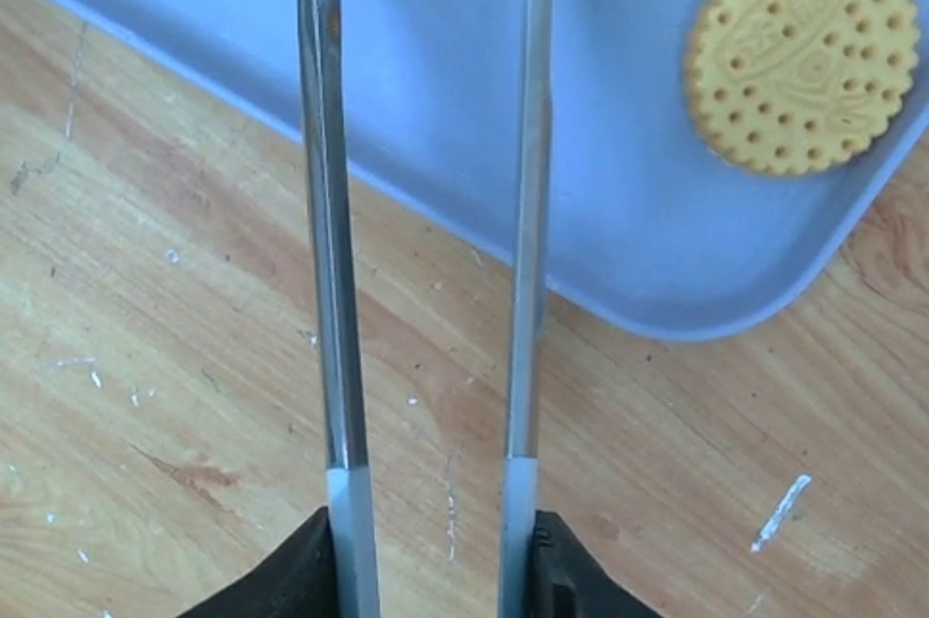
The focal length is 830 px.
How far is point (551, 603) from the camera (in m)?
0.103
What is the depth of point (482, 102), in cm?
18.4
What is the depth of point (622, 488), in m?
0.223
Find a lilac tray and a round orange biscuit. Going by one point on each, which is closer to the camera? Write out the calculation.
Lilac tray: at (693, 244), depth ≈ 19.5 cm
Round orange biscuit: at (801, 58), depth ≈ 17.0 cm
Depths: 17.0 < 19.5
Answer: round orange biscuit
